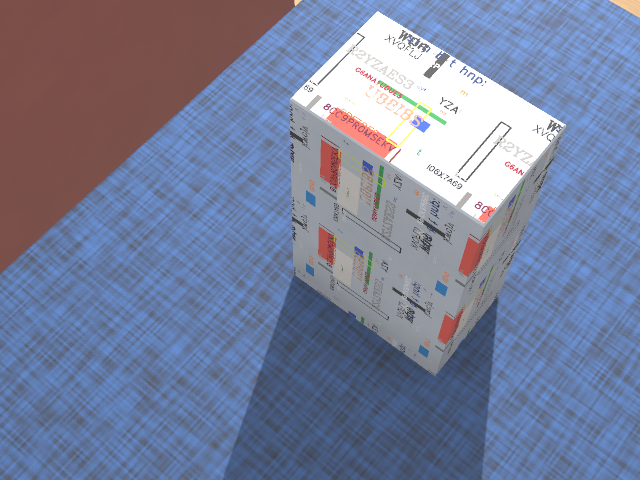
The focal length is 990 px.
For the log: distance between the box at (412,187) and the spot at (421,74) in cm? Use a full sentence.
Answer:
Going straight from the box at (412,187) to the spot at (421,74) covers 5.2 cm.
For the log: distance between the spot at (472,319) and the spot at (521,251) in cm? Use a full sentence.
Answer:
Going straight from the spot at (472,319) to the spot at (521,251) covers 6.7 cm.
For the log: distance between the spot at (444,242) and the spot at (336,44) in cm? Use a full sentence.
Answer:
Going straight from the spot at (444,242) to the spot at (336,44) covers 25.5 cm.
